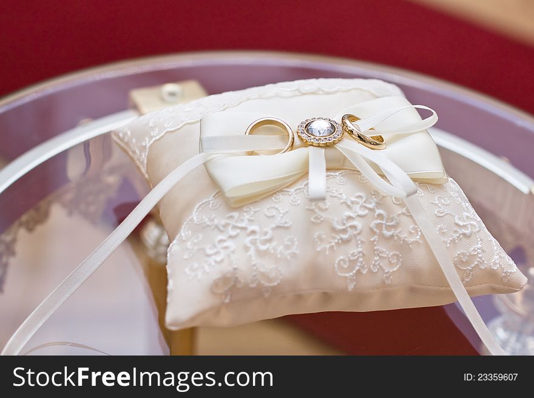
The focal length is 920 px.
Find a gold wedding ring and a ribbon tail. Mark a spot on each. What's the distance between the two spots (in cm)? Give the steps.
Gold wedding ring: at (272, 123), depth ≈ 40.8 cm
Ribbon tail: at (423, 224), depth ≈ 38.7 cm
Offset in the image plane ≈ 7.8 cm
Depth offset = 40.8 − 38.7 = 2.1 cm
Total distance = √(offset in the image plane² + depth offset²) = √(7.8² + 2.1²) = 8.1 cm
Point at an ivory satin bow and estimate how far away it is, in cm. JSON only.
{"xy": [317, 160], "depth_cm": 38.5}
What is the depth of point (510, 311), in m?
0.47
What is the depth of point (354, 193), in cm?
39.2
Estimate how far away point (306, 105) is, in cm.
42.6
